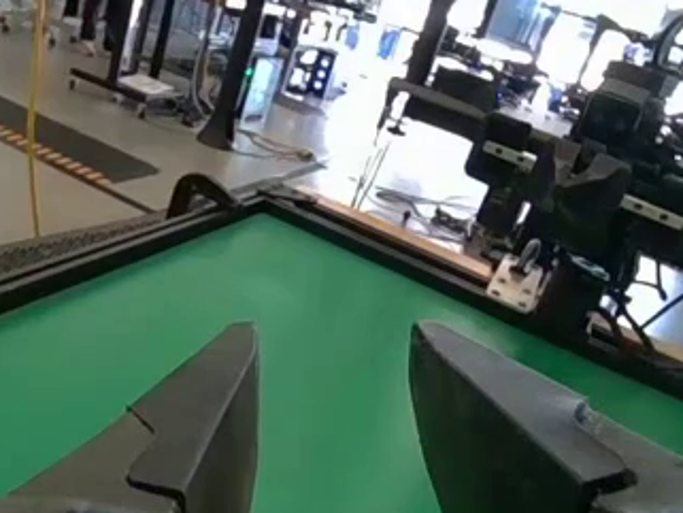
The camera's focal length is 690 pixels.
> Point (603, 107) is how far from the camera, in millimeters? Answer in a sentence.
In camera coordinates, point (603, 107) has a depth of 596 millimeters.
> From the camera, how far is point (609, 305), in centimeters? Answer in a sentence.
Seen from the camera, point (609, 305) lies at a depth of 78.8 centimeters.
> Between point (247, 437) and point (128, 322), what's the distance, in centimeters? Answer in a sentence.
Point (128, 322) lies at a distance from point (247, 437) of about 44.8 centimeters.
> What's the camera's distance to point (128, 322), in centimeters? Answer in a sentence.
The estimated depth of point (128, 322) from the camera is 51.0 centimeters.
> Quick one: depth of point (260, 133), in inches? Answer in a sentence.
Measured from the camera, point (260, 133) is 189.5 inches away.
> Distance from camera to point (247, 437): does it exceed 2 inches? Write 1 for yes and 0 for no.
1
